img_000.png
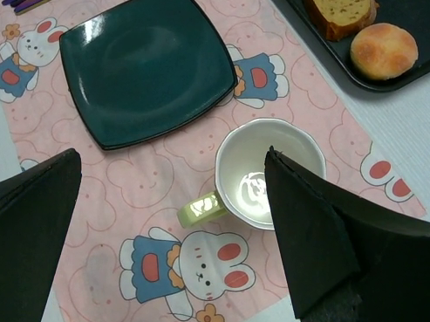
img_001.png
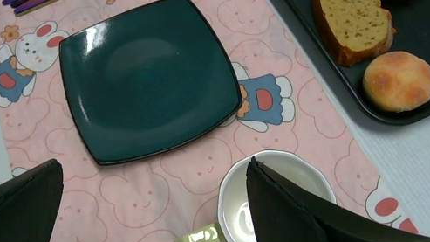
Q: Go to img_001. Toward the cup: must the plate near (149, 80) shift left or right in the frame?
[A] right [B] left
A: A
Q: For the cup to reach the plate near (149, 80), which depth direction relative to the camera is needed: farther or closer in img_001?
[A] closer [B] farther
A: B
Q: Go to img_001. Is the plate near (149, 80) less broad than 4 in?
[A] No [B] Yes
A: A
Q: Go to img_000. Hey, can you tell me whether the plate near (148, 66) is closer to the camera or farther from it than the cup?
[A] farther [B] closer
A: A
